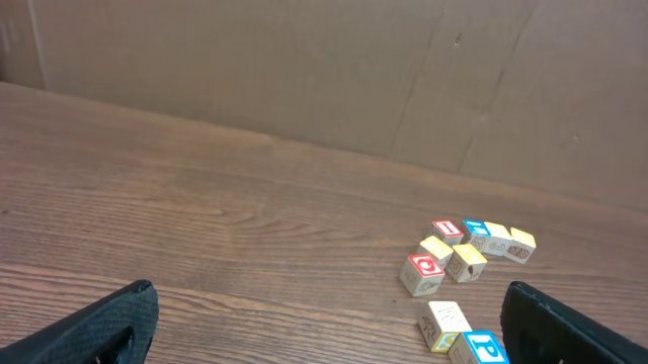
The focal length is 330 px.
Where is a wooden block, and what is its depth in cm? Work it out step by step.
Pixel: (441, 320)
Opposite edges: (424, 335), (462, 313)
Span in the image = sqrt((462 - 424)^2 + (335 - 313)^2) = 44 px
Real span ≈ 3.8 cm
Distance = focal length * real span / span in the image = 330 * 3.8 / 44 = 28.5 cm
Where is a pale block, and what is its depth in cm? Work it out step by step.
Pixel: (467, 264)
Opposite edges: (452, 275), (476, 251)
Span in the image = sqrt((476 - 452)^2 + (275 - 251)^2) = 34 px
Real span ≈ 3.9 cm
Distance = focal length * real span / span in the image = 330 * 3.9 / 34 = 37.9 cm
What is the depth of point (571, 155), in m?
0.64
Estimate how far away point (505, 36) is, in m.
0.53
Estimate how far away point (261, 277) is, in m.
0.32
